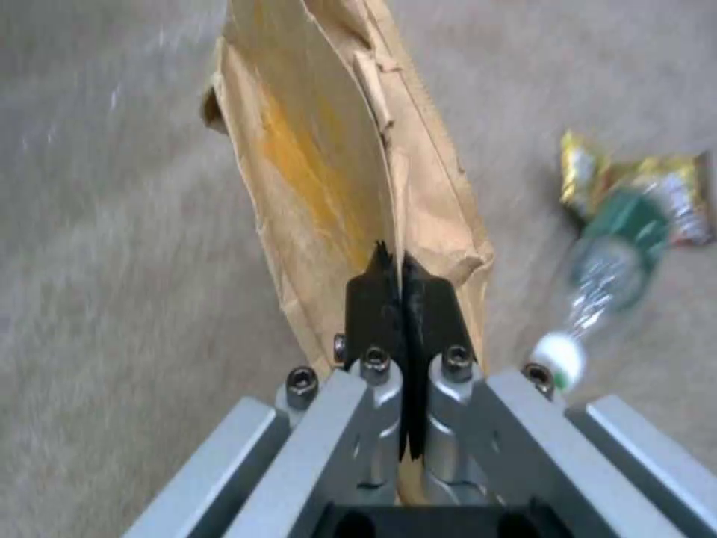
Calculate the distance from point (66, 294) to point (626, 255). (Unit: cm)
39.3 centimeters.
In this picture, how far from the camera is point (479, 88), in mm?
400 millimeters.
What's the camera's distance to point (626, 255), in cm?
27.4 centimeters.
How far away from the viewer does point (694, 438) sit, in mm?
282 millimeters.
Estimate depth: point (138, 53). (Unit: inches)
12.8 inches.
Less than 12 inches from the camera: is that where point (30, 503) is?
Yep.
